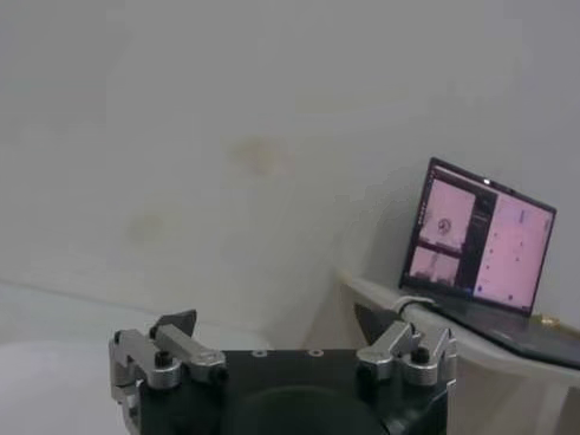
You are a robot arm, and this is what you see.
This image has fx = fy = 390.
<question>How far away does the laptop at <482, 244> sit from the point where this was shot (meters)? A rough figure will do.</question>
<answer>I'd say 0.80m.</answer>
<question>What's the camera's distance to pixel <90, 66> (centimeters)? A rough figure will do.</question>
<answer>Somewhere near 61cm.</answer>
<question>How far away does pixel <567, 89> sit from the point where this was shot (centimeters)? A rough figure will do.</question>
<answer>90cm, roughly.</answer>
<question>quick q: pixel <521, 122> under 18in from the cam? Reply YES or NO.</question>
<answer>NO.</answer>
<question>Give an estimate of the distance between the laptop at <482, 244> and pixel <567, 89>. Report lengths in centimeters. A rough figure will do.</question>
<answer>It comes to 42cm.</answer>
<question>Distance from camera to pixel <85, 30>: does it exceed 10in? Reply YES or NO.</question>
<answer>YES.</answer>
